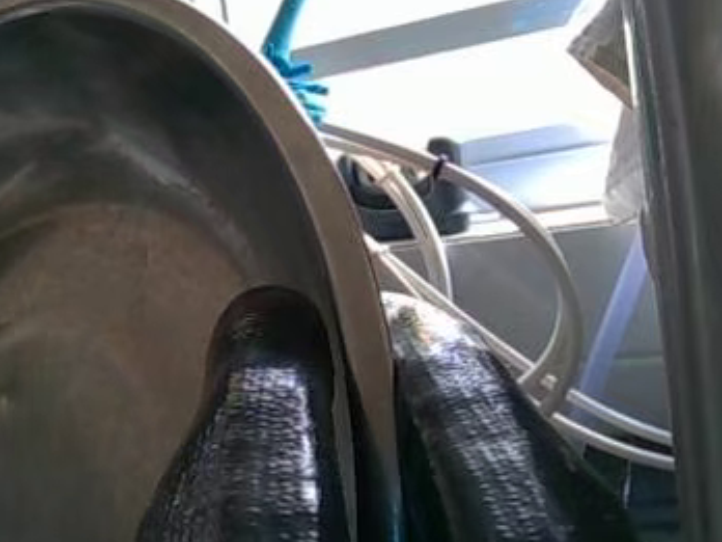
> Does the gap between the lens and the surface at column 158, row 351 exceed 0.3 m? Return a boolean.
False
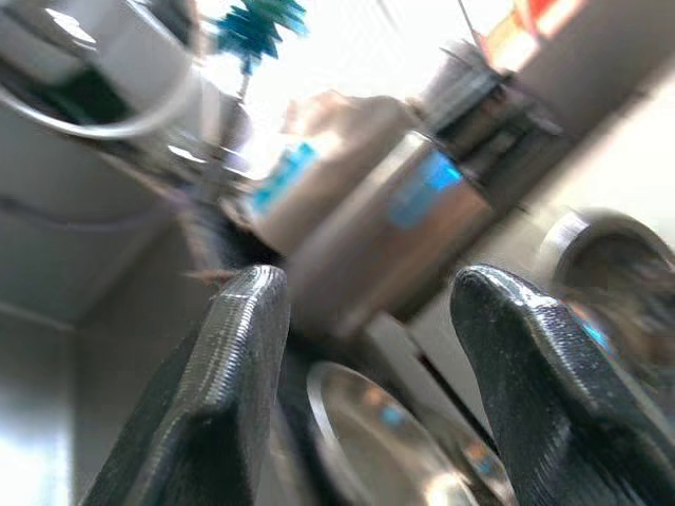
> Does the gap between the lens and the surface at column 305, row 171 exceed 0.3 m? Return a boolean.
True
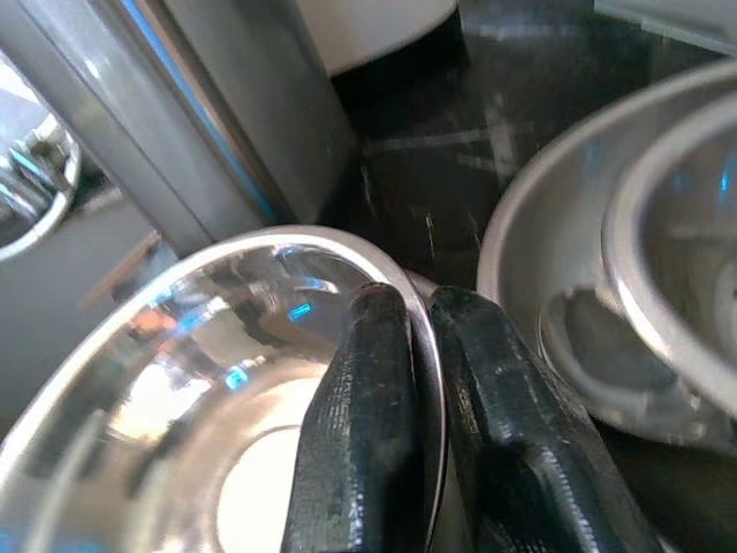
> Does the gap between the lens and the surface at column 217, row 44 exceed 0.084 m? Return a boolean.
True
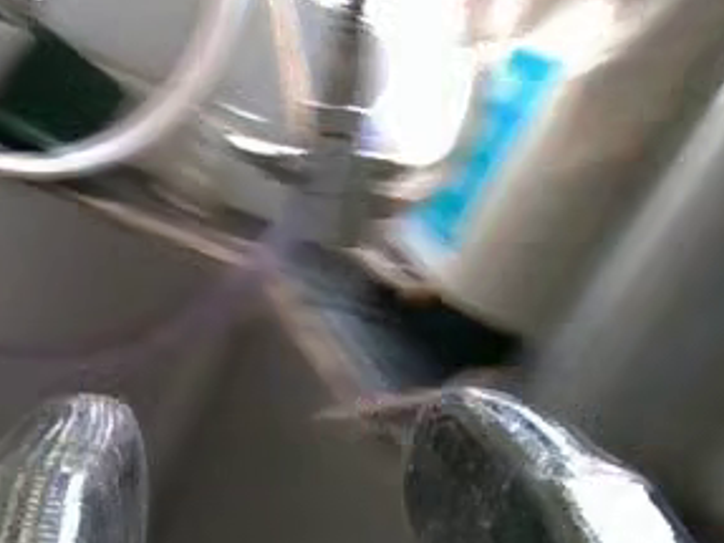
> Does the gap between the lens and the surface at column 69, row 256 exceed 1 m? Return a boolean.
False
